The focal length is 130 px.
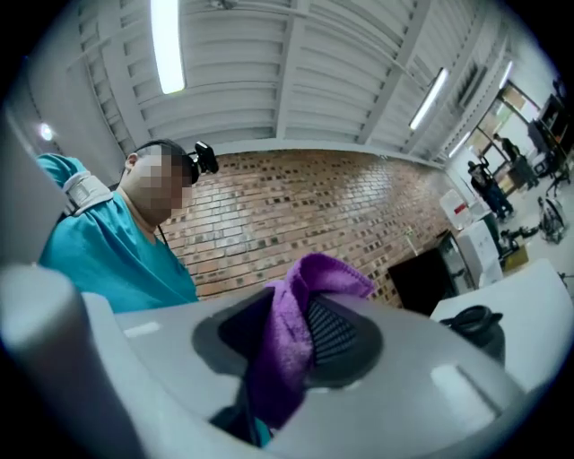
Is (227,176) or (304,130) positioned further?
(304,130)

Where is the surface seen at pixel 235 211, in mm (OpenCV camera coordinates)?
(-363, -83, 883)

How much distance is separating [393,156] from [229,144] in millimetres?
2714

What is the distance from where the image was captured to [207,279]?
0.636m

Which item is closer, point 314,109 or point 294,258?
point 294,258

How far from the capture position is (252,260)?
0.738 metres

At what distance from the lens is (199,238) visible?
740 mm

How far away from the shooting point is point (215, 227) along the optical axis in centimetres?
79.8

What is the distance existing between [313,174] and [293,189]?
11.91 inches

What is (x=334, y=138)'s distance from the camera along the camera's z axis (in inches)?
75.72

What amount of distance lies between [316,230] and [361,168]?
3.747ft

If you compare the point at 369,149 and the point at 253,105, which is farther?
the point at 369,149

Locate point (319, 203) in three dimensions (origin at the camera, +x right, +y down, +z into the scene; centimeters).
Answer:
(24.2, -16.0, 104.3)

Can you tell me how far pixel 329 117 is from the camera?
1.587 m

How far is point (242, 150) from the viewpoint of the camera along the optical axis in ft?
4.145

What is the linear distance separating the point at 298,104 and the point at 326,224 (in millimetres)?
1508

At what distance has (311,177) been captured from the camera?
118.0 cm

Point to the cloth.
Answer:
[291, 345]
